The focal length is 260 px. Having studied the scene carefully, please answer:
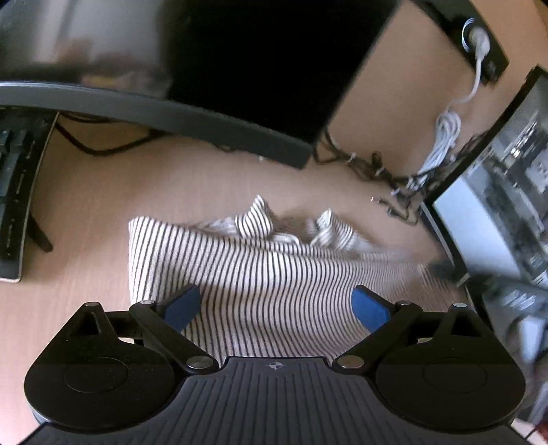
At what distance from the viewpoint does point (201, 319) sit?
0.165m

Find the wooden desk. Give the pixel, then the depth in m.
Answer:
(86, 212), 0.178 m

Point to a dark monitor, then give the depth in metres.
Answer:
[260,68], 0.131 metres

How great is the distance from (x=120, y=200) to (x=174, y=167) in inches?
2.89

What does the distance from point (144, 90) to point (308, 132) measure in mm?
108

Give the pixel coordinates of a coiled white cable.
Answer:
(445,134)

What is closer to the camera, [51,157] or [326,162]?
[51,157]

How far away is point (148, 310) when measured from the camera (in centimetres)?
8.9

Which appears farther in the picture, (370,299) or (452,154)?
(452,154)

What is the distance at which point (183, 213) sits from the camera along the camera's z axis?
22.7cm

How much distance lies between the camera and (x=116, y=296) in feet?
0.507

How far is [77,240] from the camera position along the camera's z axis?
6.36 inches

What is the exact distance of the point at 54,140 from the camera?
195mm

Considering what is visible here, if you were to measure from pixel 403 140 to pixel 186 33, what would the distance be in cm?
44.4

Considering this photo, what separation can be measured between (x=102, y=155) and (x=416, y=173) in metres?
0.560

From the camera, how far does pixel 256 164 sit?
32.3 cm

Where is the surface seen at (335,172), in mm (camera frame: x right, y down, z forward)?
(104, -91, 405)

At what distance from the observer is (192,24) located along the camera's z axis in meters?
0.103

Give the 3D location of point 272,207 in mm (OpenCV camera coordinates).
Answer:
(1, -23, 286)

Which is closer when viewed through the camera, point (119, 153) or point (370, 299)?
point (370, 299)
